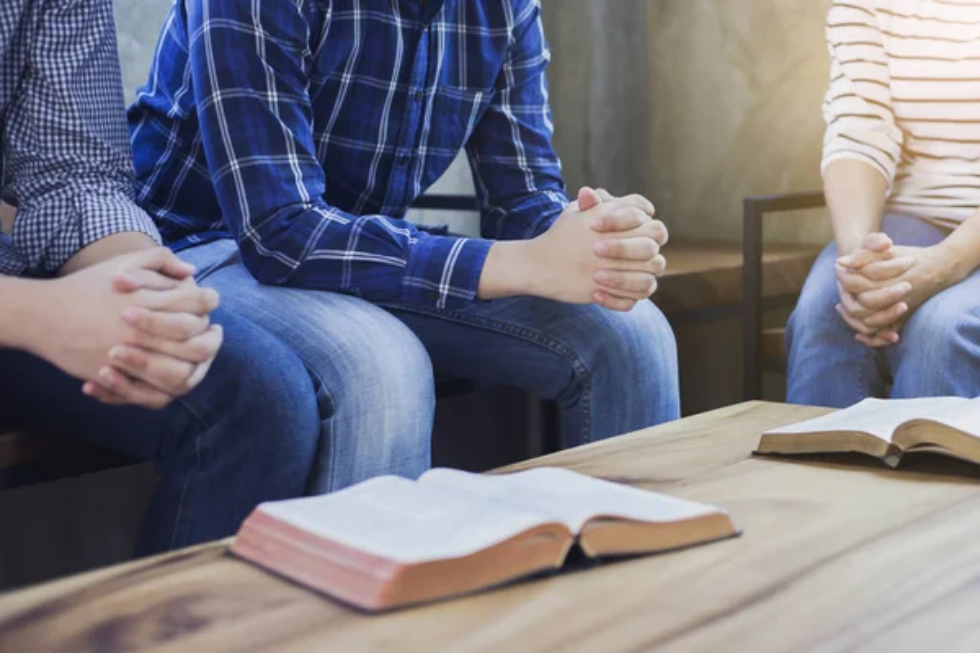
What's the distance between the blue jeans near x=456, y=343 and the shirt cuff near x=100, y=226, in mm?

339 millimeters

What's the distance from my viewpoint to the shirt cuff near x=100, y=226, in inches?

62.2 inches

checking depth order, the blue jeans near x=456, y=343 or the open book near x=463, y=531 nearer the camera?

The open book

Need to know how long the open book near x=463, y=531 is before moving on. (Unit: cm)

29.6 centimeters

